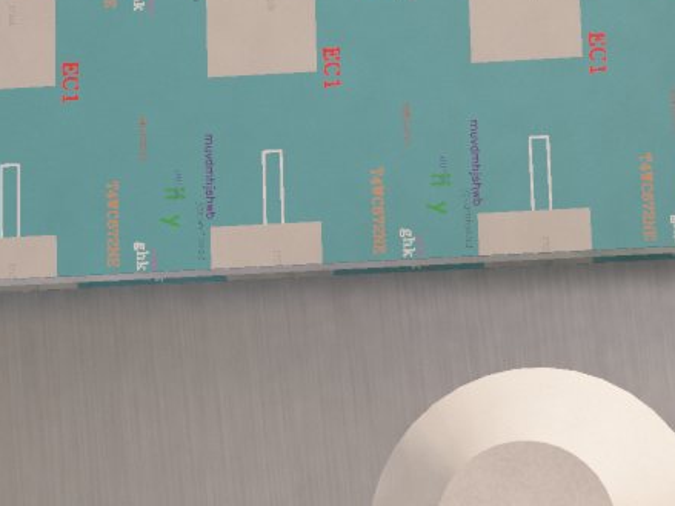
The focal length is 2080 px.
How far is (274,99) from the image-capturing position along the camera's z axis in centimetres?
53.1

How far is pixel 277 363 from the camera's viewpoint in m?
0.542

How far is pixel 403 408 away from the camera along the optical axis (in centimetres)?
53.6

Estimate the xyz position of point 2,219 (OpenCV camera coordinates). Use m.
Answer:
(-0.085, -0.009, 0.535)

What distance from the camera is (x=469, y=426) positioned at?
383 millimetres

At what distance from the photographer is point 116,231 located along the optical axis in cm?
53.1

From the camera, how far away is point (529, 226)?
1.695ft

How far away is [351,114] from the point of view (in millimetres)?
527

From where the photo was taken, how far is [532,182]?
518 mm

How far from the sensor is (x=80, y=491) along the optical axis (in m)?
0.544
